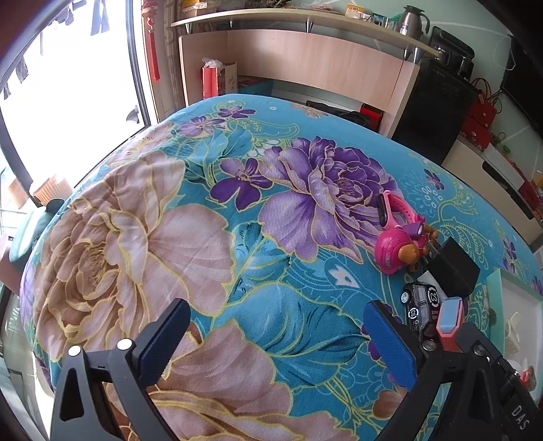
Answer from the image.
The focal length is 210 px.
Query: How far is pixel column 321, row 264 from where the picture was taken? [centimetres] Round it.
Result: It's 18 cm away.
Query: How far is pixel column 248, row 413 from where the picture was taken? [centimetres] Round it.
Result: It's 11 cm away.
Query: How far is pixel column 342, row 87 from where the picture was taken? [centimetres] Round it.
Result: It's 101 cm away.
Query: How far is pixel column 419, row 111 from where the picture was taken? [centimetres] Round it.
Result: It's 77 cm away.
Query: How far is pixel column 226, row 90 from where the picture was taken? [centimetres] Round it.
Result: It's 102 cm away.
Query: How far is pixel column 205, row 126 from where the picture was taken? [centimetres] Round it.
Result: It's 28 cm away.
